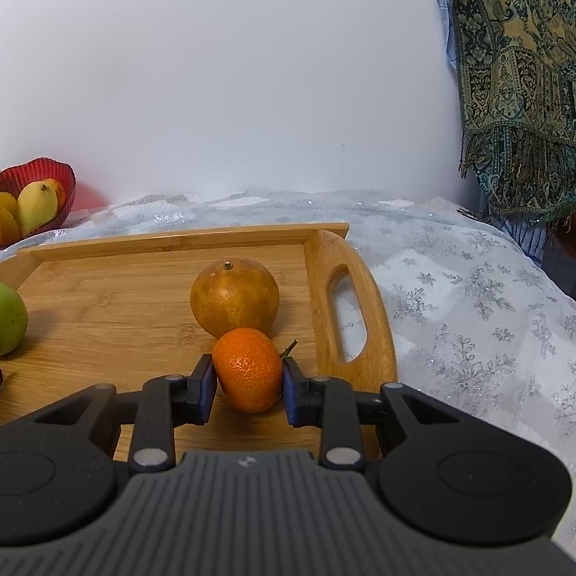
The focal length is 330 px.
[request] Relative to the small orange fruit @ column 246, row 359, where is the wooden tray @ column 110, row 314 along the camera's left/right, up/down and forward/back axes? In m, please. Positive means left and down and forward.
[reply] (0.11, 0.00, 0.12)
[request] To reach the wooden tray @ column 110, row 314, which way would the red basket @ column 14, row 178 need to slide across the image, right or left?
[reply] right
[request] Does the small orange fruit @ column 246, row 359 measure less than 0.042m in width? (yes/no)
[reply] yes
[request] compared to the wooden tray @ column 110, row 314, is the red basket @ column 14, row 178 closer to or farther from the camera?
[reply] farther
